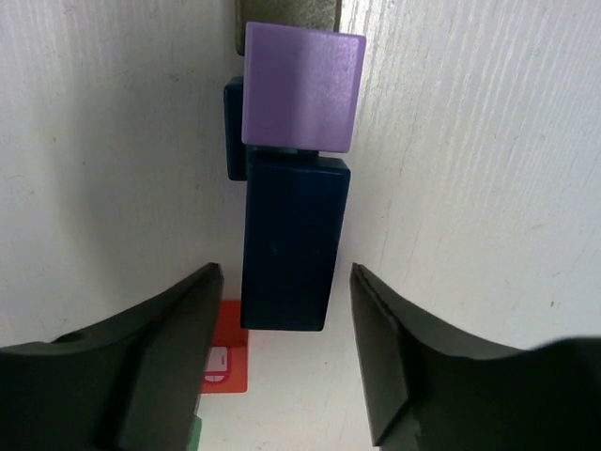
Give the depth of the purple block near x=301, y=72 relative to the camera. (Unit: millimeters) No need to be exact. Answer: 93 millimetres
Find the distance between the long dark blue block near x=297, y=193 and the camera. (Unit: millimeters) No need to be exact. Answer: 106 millimetres
